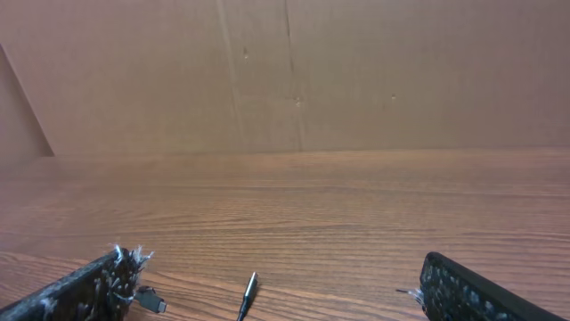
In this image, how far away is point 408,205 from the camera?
0.414m

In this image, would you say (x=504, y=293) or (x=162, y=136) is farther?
(x=162, y=136)

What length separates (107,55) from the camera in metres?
0.692

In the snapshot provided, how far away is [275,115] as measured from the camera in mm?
633

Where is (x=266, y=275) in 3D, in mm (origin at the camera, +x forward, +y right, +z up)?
(337, -18, -136)

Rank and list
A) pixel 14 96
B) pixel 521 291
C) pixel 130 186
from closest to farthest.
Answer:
1. pixel 521 291
2. pixel 130 186
3. pixel 14 96

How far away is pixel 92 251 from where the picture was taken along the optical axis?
0.430 metres

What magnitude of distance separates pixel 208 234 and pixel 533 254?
39.4 centimetres

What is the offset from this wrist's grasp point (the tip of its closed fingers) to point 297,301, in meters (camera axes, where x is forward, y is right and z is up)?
(0.203, 0.015, -0.112)

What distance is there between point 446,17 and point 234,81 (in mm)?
411

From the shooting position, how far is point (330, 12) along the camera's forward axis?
0.518 meters

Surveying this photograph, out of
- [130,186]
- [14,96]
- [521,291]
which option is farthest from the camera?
[14,96]

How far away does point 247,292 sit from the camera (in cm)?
31.5

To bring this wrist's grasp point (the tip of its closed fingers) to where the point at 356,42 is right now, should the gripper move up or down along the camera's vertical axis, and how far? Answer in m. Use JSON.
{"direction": "up", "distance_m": 0.248}

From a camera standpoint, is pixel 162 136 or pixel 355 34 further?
pixel 162 136

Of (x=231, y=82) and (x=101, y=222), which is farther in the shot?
(x=231, y=82)

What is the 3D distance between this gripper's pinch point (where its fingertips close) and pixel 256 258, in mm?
286

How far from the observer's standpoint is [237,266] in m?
0.357

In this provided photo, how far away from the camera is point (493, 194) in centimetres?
40.4

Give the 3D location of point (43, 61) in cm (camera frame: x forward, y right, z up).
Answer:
(75.2, -62.9, 25.8)

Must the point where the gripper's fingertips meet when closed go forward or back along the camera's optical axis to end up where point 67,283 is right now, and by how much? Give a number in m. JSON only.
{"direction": "back", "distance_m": 0.028}

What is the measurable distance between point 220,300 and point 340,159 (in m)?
0.362

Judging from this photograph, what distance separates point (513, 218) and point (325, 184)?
261 millimetres

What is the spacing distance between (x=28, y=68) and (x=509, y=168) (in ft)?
3.709

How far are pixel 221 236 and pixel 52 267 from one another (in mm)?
244

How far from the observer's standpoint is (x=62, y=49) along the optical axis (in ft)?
2.363

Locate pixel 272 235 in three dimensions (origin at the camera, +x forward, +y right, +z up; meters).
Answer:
(0.400, -0.013, -0.106)
